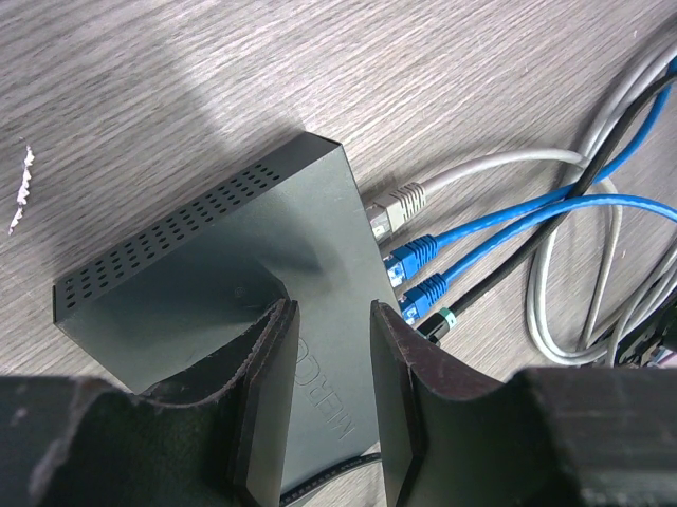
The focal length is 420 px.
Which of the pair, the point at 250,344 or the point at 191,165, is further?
the point at 191,165

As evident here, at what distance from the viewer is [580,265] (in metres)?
0.325

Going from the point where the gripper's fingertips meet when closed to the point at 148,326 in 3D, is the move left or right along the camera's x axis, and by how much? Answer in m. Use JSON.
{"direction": "left", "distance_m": 0.055}

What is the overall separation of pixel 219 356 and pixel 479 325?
0.224m

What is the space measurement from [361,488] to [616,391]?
0.291 m

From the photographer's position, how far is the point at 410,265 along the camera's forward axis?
19.0cm

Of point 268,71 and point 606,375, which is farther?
point 268,71

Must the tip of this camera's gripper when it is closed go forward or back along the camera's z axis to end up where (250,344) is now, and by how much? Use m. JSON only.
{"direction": "back", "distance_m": 0.051}

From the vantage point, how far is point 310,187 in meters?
0.136

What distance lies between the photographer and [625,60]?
24.4 centimetres

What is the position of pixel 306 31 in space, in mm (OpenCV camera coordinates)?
(-11, -76, 139)

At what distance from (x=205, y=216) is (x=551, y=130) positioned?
0.201m

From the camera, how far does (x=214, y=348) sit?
14.1 centimetres

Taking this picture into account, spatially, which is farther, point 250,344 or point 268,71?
point 268,71

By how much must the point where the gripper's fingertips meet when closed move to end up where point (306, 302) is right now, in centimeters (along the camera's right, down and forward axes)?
(-0.9, -0.1, 0.6)

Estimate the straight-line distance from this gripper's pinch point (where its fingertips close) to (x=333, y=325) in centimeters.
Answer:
2.1

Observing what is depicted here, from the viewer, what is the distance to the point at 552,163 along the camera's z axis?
24.7cm

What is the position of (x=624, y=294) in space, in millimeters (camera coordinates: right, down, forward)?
(280, 38, 404)

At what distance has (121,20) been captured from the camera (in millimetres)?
111

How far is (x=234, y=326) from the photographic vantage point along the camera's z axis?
14.2 centimetres

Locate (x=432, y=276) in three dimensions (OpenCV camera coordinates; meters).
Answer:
(0.047, 0.010, 0.211)

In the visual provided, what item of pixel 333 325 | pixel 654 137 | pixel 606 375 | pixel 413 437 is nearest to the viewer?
pixel 606 375

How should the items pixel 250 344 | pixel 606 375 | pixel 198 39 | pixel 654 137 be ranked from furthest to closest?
pixel 654 137 → pixel 198 39 → pixel 250 344 → pixel 606 375

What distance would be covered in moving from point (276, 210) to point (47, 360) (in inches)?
3.63

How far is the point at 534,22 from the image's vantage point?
0.193m
